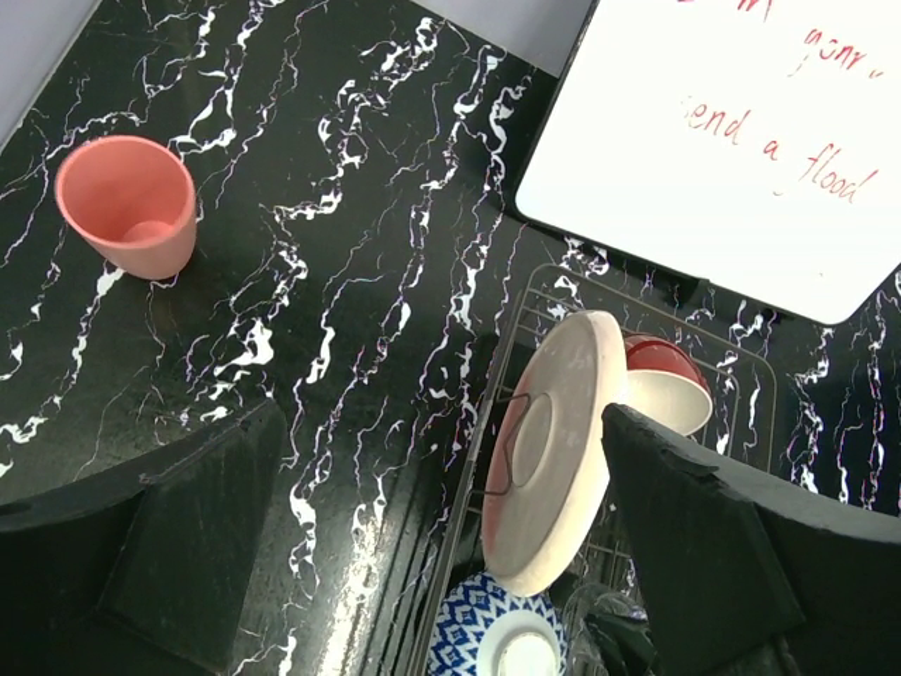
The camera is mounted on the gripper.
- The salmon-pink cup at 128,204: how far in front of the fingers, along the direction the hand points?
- 0.263 meters
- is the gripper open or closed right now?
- it's open
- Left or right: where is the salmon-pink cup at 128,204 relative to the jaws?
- Left
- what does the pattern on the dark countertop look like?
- it's black with jagged white veins running across it, like marble.
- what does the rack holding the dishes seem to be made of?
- metal wire
